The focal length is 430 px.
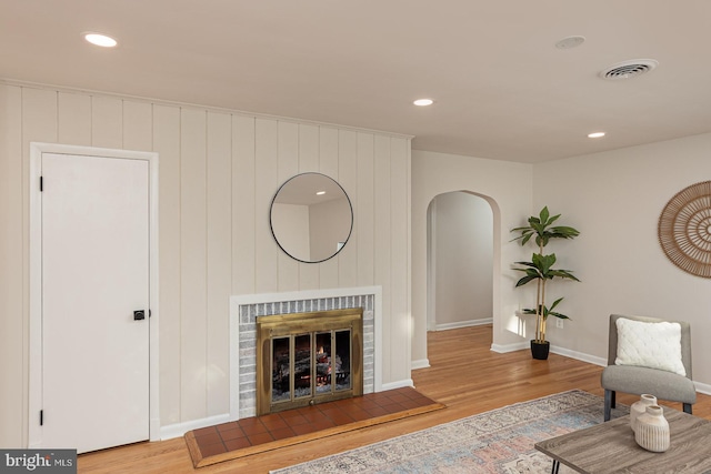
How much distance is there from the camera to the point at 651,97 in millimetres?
2928

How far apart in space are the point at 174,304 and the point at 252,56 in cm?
184

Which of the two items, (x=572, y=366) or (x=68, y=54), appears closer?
(x=68, y=54)

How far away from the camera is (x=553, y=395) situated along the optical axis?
12.8 feet

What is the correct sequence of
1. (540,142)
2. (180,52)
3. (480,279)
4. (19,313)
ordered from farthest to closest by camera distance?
(480,279) → (540,142) → (19,313) → (180,52)

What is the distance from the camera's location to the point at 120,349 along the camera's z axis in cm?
295

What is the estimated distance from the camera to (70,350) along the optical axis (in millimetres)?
2807

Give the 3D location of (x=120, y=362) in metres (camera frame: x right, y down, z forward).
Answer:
(-1.60, 0.86, 2.95)

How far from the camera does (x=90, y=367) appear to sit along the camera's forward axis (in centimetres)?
286

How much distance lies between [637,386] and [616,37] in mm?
2469

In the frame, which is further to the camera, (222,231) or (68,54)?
(222,231)

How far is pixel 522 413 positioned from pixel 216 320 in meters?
2.55

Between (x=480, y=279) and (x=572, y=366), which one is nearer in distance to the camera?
(x=572, y=366)

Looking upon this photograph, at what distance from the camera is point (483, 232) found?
739 centimetres

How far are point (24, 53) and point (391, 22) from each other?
6.19ft

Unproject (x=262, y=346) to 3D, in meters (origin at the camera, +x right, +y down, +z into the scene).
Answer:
(-0.73, 0.86, 3.39)

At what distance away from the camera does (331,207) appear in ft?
12.1

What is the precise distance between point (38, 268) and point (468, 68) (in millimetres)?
2872

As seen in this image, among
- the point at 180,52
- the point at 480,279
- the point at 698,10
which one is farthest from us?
the point at 480,279

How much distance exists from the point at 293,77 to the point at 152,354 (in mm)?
2121

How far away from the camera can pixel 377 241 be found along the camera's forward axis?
3.94 m

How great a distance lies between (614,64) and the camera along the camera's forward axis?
2.36 meters

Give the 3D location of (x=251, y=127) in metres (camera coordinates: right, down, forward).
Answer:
(-0.81, -0.86, 3.37)
